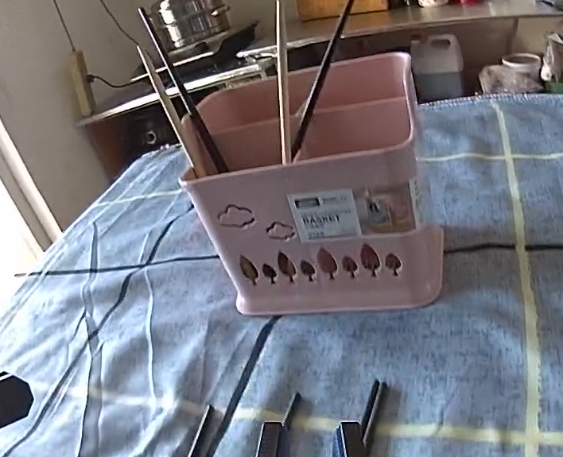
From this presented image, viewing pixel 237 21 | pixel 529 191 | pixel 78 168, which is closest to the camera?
pixel 529 191

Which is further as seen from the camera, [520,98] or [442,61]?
[442,61]

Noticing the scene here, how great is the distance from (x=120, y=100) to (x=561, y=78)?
4.640 feet

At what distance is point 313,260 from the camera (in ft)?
1.02

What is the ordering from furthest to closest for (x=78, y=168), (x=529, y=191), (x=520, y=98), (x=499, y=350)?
(x=78, y=168) → (x=520, y=98) → (x=529, y=191) → (x=499, y=350)

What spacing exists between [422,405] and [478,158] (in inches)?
11.39

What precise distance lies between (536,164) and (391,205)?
0.22 meters

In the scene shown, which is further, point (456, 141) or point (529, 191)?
point (456, 141)

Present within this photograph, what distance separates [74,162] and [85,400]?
4.668ft

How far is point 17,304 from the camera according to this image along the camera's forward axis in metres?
0.49

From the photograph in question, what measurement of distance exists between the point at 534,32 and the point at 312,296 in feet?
4.92

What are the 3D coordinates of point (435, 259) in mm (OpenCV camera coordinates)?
(102, 19, 315)

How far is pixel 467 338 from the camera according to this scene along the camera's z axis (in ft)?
0.85

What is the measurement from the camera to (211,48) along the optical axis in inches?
53.92

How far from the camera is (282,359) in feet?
0.96

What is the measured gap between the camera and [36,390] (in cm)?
34.6

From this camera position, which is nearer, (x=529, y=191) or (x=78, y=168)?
(x=529, y=191)

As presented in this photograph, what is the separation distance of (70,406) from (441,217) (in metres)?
0.32

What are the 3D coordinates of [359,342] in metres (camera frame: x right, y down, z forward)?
(0.047, 0.068, 0.286)

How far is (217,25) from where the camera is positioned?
147.9 cm

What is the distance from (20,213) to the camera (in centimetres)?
146.6

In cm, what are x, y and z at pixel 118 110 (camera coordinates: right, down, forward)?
(-52.7, -39.6, 150.7)

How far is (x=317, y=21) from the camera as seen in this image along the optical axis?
5.009ft
